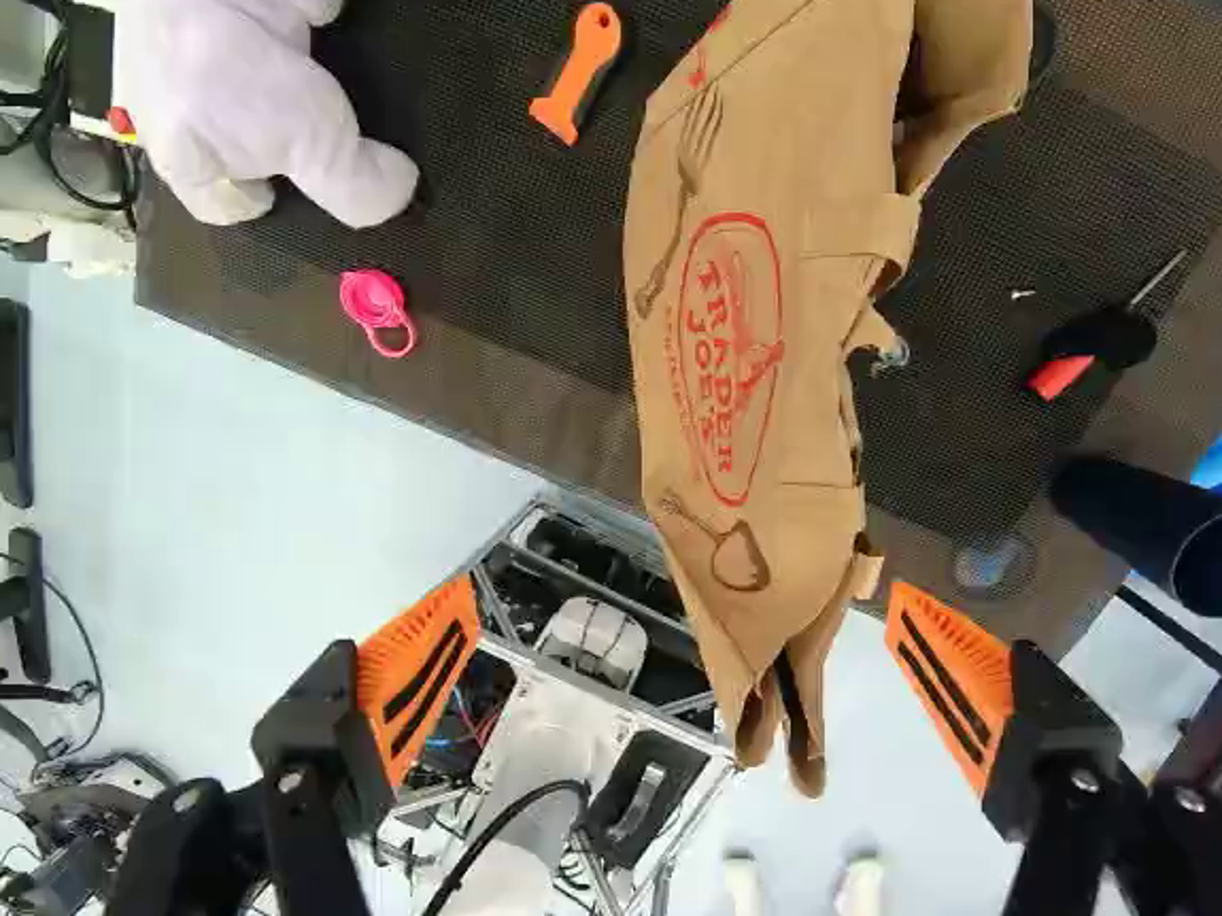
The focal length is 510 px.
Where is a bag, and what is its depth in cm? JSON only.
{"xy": [706, 400], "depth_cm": 38.5}
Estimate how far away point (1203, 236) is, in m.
0.431
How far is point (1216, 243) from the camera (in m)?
0.431
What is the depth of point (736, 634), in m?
0.261
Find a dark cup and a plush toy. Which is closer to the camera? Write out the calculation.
Dark cup: pixel (1131, 511), depth ~ 41.0 cm
Plush toy: pixel (249, 81), depth ~ 34.8 cm
Compare the depths: 34.8 < 41.0
Closer: plush toy
